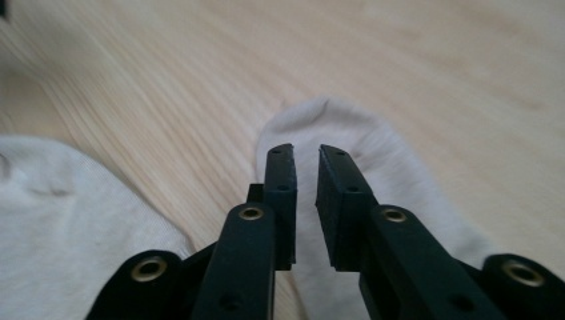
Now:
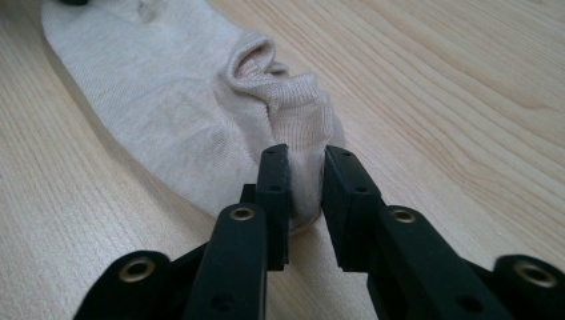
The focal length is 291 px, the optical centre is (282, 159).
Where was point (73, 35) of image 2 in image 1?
out of view
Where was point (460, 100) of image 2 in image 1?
hidden
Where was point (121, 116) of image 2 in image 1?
out of view
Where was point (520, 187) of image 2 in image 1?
out of view
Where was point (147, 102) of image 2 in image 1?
out of view
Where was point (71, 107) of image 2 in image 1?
out of view
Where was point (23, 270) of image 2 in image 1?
out of view
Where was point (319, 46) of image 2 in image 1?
hidden
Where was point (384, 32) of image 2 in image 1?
hidden
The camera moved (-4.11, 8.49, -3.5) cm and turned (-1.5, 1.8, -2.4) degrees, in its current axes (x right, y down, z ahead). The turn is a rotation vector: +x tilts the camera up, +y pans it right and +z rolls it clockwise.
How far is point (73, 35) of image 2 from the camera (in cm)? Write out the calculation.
In image 1: out of view, so can't triangulate
Depth ≈ 15.1 cm
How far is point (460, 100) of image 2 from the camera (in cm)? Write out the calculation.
In image 1: hidden, so can't triangulate
Depth ≈ 15.7 cm
